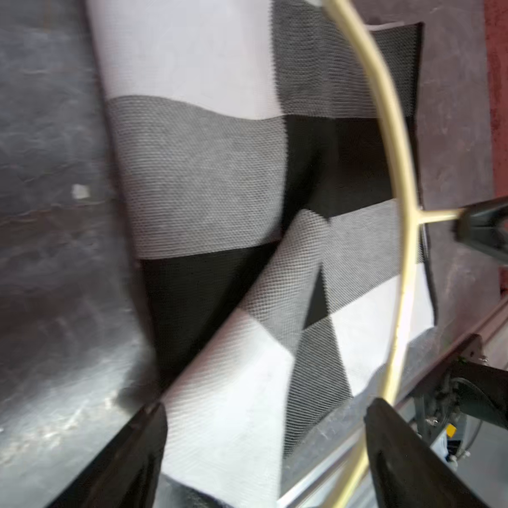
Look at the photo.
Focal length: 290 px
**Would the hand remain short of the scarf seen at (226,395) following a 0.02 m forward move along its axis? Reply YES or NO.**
YES.

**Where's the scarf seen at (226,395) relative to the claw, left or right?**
left

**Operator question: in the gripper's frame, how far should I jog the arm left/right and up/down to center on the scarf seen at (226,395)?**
Left 0.019 m; down 0.037 m.

